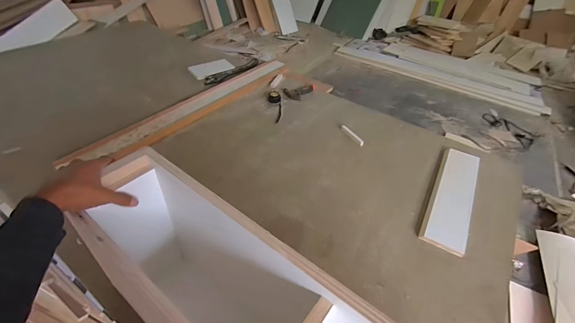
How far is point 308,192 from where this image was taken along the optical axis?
3.134 ft

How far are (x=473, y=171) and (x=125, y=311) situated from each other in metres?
1.11

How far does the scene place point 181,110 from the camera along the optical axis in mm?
1188

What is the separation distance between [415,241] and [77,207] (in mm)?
803

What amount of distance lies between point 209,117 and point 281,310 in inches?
32.83

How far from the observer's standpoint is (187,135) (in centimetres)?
114.5

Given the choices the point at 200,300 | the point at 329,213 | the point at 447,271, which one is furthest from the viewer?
the point at 329,213

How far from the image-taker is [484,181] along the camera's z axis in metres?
1.02

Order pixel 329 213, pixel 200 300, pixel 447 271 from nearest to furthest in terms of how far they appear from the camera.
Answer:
pixel 200 300, pixel 447 271, pixel 329 213

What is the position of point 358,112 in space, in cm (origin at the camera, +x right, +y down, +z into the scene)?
(31.2, -21.8, 128.4)

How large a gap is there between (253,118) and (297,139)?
216mm

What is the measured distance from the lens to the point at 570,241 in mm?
1670

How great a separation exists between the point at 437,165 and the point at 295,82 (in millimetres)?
799

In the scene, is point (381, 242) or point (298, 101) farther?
point (298, 101)

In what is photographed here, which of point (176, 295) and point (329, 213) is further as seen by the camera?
point (329, 213)

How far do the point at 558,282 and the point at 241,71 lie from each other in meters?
1.99

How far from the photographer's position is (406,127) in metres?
1.23

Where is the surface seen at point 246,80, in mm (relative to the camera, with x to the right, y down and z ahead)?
(-201, -397, 1429)

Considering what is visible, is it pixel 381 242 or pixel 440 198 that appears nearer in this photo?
pixel 381 242

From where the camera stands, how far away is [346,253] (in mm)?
794

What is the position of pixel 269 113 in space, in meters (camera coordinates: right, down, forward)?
(-0.079, -0.210, 1.263)

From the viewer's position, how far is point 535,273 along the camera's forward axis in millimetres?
1612

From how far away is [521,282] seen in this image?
162.0 cm
